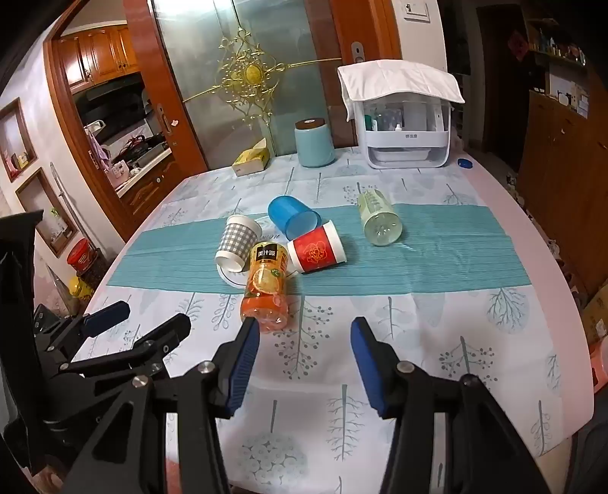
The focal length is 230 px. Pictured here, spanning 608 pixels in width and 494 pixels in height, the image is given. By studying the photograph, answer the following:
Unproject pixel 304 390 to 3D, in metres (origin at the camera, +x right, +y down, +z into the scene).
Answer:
(-0.001, 0.154, 0.250)

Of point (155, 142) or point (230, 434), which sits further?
point (155, 142)

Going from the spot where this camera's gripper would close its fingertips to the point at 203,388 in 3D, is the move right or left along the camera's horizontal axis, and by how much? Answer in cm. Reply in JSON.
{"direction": "left", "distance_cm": 3.7}

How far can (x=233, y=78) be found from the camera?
58.6cm

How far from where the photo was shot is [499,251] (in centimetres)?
31.7

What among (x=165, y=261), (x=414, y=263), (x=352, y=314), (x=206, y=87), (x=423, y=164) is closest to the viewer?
(x=352, y=314)

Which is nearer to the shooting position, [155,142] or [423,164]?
[423,164]

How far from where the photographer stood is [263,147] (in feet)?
2.337

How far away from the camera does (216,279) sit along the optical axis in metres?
0.407

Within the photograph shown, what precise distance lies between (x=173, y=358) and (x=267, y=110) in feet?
2.579

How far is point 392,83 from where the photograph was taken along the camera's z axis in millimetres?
383

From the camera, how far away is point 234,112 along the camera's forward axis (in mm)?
696

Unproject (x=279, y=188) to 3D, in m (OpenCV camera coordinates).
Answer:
(-0.068, -0.195, 0.595)

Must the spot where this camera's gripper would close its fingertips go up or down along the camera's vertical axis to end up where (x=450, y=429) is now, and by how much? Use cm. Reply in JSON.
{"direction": "down", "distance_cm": 2.5}

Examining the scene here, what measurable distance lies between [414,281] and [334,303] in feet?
0.413

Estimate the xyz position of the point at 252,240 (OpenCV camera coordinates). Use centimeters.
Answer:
(-9.4, -3.7, 40.7)

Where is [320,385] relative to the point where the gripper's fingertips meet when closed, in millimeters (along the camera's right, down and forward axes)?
(18, 111, 121)

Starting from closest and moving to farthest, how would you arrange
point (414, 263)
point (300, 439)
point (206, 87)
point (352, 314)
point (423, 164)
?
point (300, 439) < point (352, 314) < point (414, 263) < point (423, 164) < point (206, 87)

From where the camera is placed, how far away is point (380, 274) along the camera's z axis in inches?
13.59

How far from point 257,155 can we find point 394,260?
0.564 metres

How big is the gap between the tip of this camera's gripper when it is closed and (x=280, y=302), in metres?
0.164

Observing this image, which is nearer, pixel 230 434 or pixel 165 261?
pixel 230 434

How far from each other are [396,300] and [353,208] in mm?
236

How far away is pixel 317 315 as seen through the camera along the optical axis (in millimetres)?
321

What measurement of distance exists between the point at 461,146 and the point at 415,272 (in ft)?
1.956

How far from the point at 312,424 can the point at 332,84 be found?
2.863 feet

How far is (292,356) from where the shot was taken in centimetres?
28.3
